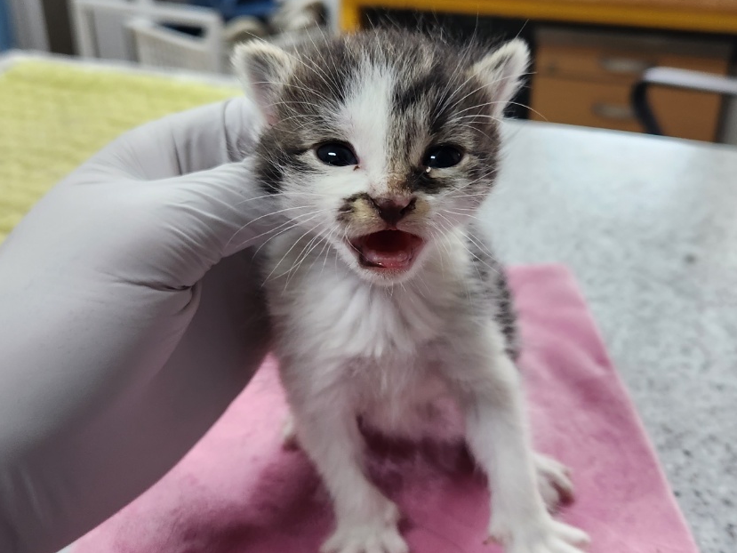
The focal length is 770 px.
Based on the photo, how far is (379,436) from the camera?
0.78 metres

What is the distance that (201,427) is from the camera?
70 cm

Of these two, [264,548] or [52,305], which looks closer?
[52,305]

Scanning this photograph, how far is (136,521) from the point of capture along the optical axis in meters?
0.68

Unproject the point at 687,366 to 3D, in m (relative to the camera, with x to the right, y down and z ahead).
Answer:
(0.37, 0.11, 0.90)

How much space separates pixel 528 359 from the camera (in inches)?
35.4

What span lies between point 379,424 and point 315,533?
0.38ft

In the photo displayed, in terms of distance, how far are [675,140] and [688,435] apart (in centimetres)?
87

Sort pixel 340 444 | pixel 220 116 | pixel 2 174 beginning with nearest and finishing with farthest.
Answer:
pixel 340 444
pixel 220 116
pixel 2 174

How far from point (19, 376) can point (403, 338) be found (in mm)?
279

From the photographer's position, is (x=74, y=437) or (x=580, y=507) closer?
(x=74, y=437)

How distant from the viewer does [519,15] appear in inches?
81.2

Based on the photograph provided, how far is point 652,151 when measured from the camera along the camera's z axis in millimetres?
1445

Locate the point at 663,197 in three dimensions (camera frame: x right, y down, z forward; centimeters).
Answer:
(50, -13, 128)

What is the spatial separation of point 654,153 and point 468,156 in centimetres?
97

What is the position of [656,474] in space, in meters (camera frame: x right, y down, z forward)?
(0.27, 0.19, 0.72)

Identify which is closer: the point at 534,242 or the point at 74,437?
the point at 74,437

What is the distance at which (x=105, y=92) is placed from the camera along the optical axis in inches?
52.4

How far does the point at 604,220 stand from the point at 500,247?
0.21 m

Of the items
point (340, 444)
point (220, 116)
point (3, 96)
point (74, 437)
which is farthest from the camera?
point (3, 96)

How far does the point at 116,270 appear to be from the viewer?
57cm

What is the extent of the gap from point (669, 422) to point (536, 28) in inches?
65.9

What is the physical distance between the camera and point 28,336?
0.53 meters
